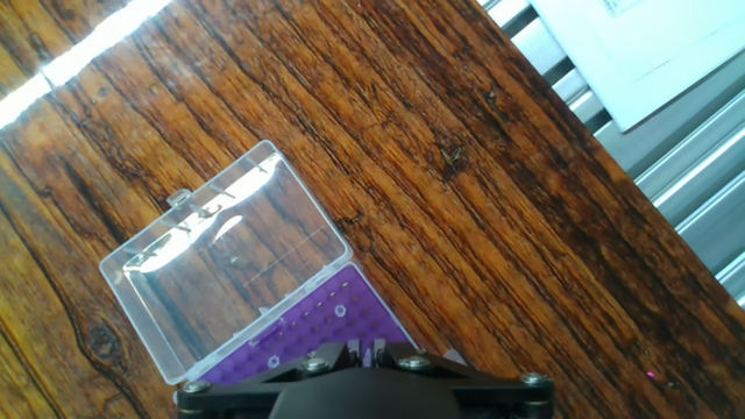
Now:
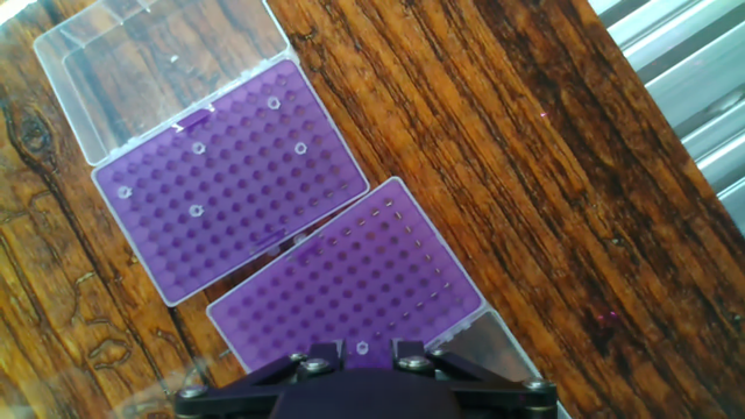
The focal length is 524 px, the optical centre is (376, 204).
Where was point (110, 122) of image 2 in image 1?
[178, 329]
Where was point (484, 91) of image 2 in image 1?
[528, 253]
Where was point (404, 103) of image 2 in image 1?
[453, 271]
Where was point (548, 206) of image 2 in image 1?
[603, 358]
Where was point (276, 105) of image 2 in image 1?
[342, 312]
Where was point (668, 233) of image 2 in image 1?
[720, 371]
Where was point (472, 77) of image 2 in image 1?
[514, 241]
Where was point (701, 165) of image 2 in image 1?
[741, 302]
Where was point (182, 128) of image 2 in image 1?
[256, 343]
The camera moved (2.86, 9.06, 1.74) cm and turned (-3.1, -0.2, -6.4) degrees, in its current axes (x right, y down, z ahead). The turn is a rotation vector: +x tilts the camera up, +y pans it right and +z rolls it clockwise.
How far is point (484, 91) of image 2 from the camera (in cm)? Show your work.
Match in image 1: (528, 253)
Lens distortion: small
Without the rotation = (528, 253) rotated by (3.1, 0.2, 6.4) degrees = (524, 241)
Parallax in y = 241 − 91 = 150 px
Pixels from centre = 241 − 204 = 37 px
Depth = (focal length × move down − pixels from centre × move ahead) ÷ parallax = (524 × 9.06 − 37 × 1.74) ÷ 150 = (4747.44 − 64.38) ÷ 150 = 4683.06 ÷ 150 = 31.2 cm
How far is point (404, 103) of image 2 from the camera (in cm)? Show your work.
Match in image 1: (453, 271)
Lens distortion: small
Without the rotation = (453, 271) rotated by (3.1, 0.2, 6.4) degrees = (448, 251)
Parallax in y = 251 − 103 = 148 px
Pixels from centre = 251 − 204 = 47 px
Depth = (focal length × move down − pixels from centre × move ahead) ÷ parallax = (524 × 9.06 − 47 × 1.74) ÷ 148 = (4747.44 − 81.78) ÷ 148 = 4665.66 ÷ 148 = 31.5 cm
